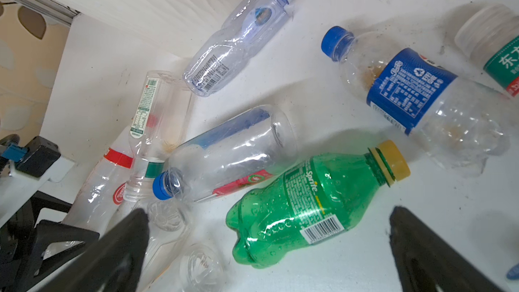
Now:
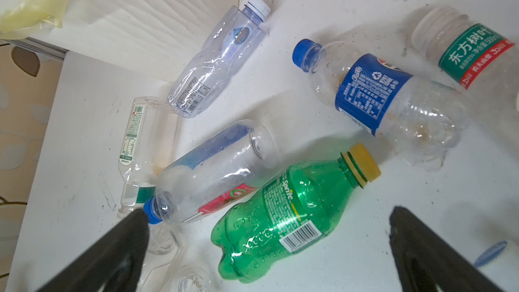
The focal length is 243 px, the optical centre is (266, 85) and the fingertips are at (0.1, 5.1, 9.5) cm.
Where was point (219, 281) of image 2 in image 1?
[227, 262]
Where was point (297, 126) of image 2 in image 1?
[318, 116]
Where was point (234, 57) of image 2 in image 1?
[253, 38]
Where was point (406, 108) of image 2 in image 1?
[446, 109]
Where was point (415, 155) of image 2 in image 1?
[451, 159]
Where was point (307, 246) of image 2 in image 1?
[327, 239]
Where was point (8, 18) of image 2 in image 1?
out of view
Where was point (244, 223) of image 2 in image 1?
[262, 209]
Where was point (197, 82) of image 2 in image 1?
[216, 60]
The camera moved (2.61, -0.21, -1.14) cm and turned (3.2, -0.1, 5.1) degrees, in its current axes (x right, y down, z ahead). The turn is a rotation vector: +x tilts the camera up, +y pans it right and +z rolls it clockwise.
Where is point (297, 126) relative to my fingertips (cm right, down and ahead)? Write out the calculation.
Same point in image 1: (318, 116)
Lens distortion: small
Without the rotation = (318, 116) rotated by (-3.2, 0.1, -5.1) degrees = (322, 125)
Shift in x = 322 - 297 = 25 px
Pixels from centre = 322 - 266 = 56 px
Depth = (focal length * move right - pixels from centre * move ahead) / shift = (243 * 2.61 - 56 * (-1.14)) / 25 = (634.23 - (-63.84)) / 25 = 698.07 / 25 = 27.9 cm
Right of the camera ≈ 3.5 cm
Down from the camera ≈ 4.3 cm
Offset = (right, down, depth) - fingertips = (3.5, 4.3, 27.9) - (0.1, 5.1, 9.5) = (3.4, -0.8, 18.4) cm
Would the fingertips close on that exact spot? no
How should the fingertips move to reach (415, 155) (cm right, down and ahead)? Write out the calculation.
Same point in image 1: (451, 159)
Lens distortion: small
Without the rotation = (451, 159) rotated by (-3.2, 0.1, -5.1) degrees = (461, 157)
Shift in x = 461 - 415 = 46 px
Pixels from centre = 461 - 266 = 195 px
Depth = (focal length * move right - pixels from centre * move ahead) / shift = (243 * 2.61 - 195 * (-1.14)) / 46 = (634.23 - (-222.3)) / 46 = 856.53 / 46 = 18.6 cm
Right of the camera ≈ 11.4 cm
Down from the camera ≈ 5.0 cm
Offset = (right, down, depth) - fingertips = (11.4, 5.0, 18.6) - (0.1, 5.1, 9.5) = (11.3, -0.1, 9.1) cm
Would the fingertips close on that exact spot? no
